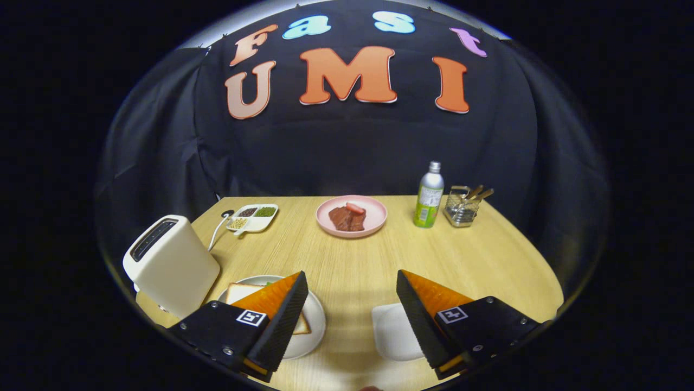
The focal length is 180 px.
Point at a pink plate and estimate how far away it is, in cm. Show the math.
Position in the image: (377, 212)
Edges: (316, 216), (386, 216)
Size in the image = 386 − 316 = 70 px
Actual size ≈ 20.7 cm
Distance = focal length × actual size / size in the image = 180 × 20.7 / 70 = 53.2 cm
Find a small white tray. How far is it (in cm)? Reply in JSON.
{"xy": [256, 224], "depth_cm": 47.3}
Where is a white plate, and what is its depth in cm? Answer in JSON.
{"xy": [386, 333], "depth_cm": 19.2}
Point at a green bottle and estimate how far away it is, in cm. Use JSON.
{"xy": [430, 194], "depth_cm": 40.8}
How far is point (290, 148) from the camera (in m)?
0.70
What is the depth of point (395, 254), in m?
0.37
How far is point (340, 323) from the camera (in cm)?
21.8
